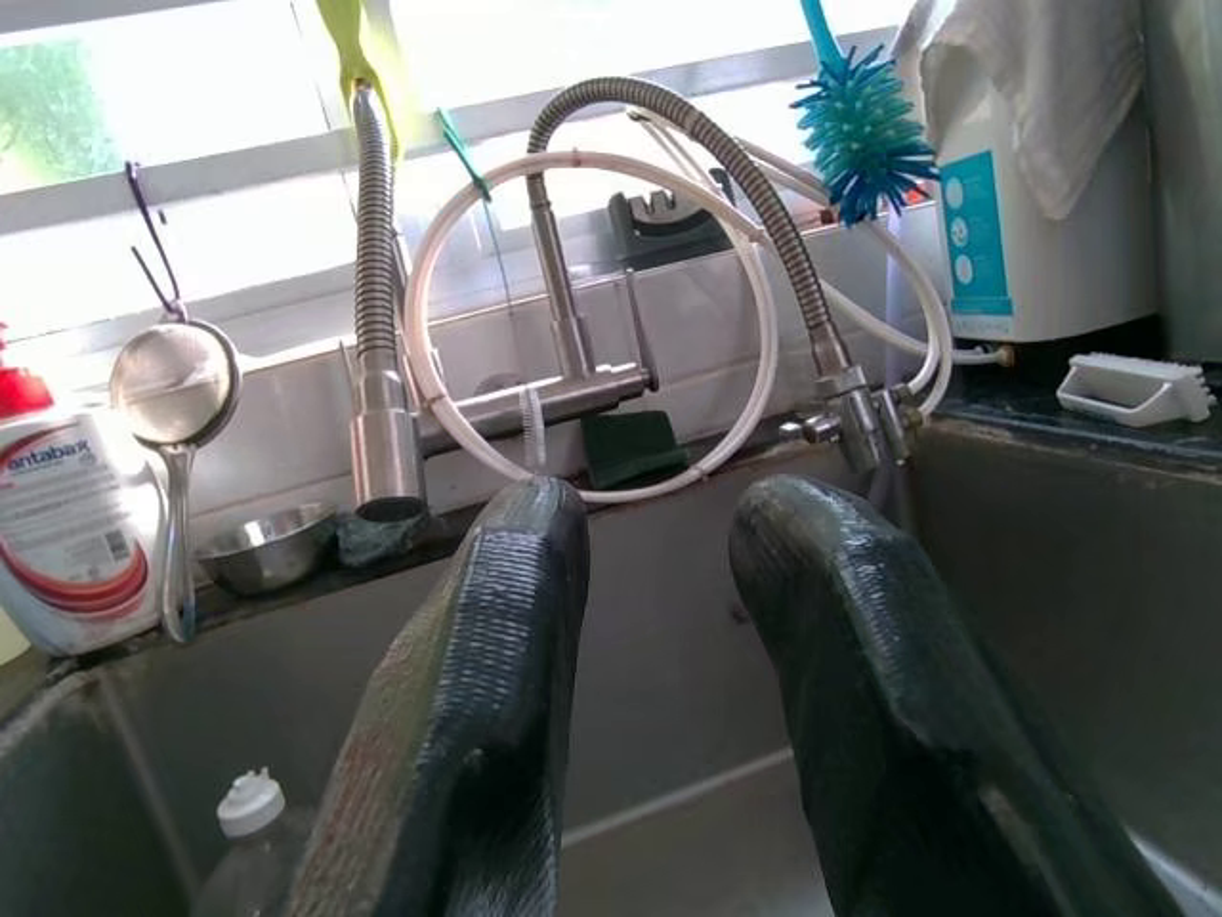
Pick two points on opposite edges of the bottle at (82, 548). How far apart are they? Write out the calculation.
True span ≈ 13.5 cm
Opposite edges: (82, 409), (82, 652)
Span in pixels = 652 − 409 = 243 px
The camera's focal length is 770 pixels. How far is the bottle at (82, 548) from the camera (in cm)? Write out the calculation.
Distance = focal length × true span ÷ span in pixels = 770 × 13.5 ÷ 243 = 42.8 cm
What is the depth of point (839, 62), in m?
0.412
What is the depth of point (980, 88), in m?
0.448
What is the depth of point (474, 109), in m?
0.503
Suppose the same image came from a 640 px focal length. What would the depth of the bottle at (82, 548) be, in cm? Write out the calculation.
Distance = focal length × true span ÷ span in pixels = 640 × 13.5 ÷ 243 = 35.6 cm
